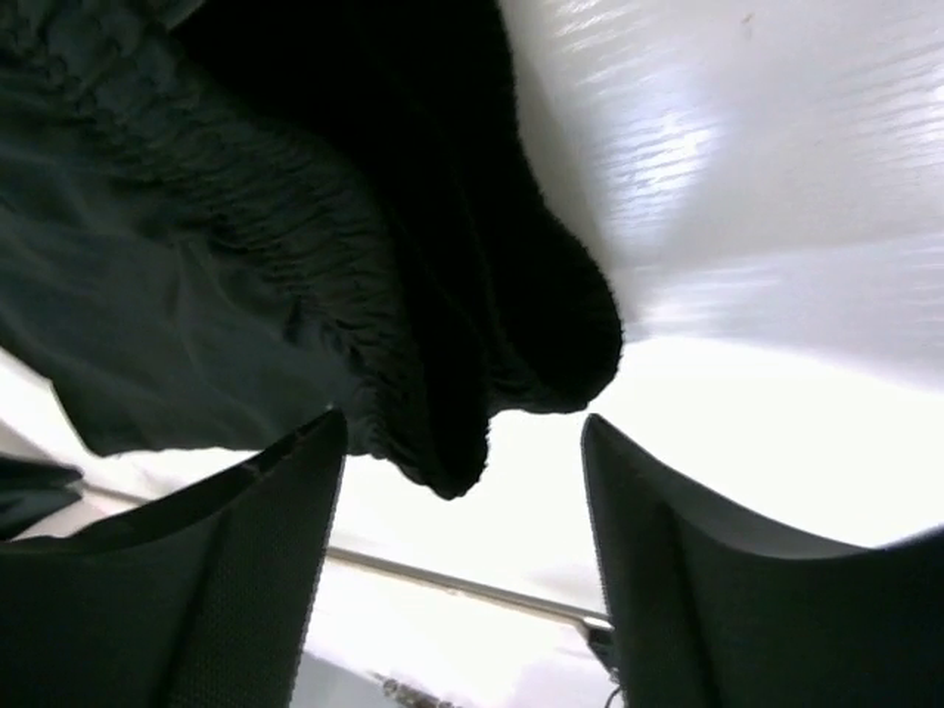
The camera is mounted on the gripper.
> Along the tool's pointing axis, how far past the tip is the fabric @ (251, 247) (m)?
Roughly 0.046m.
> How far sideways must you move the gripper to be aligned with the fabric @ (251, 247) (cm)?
Left by 6.1cm.
